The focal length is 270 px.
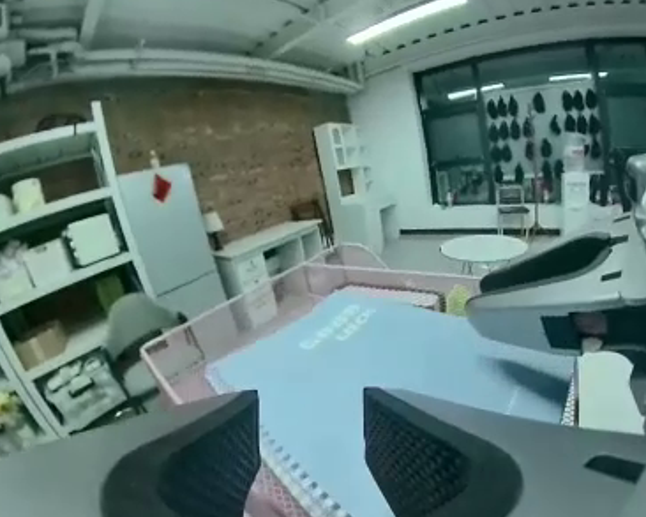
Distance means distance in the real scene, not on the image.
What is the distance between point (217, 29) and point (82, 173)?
1.91 metres

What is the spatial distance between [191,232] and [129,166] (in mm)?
941

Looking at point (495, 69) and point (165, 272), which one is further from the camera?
point (495, 69)

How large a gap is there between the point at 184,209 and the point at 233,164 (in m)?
1.18

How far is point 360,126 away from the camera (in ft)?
14.02

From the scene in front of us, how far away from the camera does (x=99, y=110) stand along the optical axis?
1213mm

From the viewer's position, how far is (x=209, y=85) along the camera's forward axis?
2.42 m

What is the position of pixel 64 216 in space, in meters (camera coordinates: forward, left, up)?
(1.446, 1.872, 0.314)

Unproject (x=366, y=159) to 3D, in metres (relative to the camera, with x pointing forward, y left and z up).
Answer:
(4.424, -0.752, 1.704)

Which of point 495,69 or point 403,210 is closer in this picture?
point 495,69

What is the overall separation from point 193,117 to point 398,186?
3.23m

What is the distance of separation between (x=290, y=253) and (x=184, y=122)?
1753 mm

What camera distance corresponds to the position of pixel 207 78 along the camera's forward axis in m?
2.39

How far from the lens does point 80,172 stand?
5.264ft

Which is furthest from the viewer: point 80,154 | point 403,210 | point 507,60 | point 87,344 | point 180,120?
point 403,210

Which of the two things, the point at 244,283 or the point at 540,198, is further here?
the point at 540,198

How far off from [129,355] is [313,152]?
332.1 centimetres

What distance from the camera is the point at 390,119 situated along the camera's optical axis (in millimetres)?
3967

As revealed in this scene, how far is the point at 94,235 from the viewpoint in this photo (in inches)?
51.88

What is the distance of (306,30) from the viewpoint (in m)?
2.27

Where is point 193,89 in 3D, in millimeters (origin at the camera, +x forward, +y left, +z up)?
(2293, 1313, 1753)

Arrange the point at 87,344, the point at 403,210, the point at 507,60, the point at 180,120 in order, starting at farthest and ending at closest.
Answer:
1. the point at 403,210
2. the point at 507,60
3. the point at 180,120
4. the point at 87,344

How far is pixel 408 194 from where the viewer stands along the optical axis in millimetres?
4268
